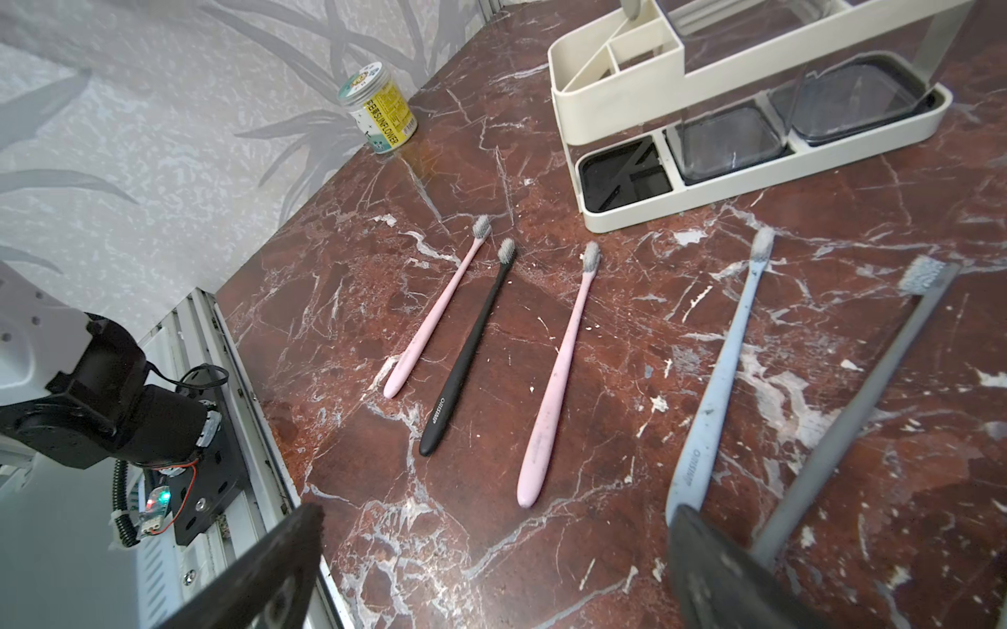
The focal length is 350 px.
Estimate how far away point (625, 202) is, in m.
0.288
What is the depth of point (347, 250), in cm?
45.1
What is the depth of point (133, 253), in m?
0.519
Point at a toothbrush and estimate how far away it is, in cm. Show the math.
Location: (543, 433)
Opposite edges: (523, 506), (597, 244)
Span in pixels = sqrt((597 - 523)^2 + (506 - 244)^2) = 272 px
Actual span: about 18.3 cm
Depth = focal length * actual span / span in pixels = 350 * 18.3 / 272 = 23.5 cm
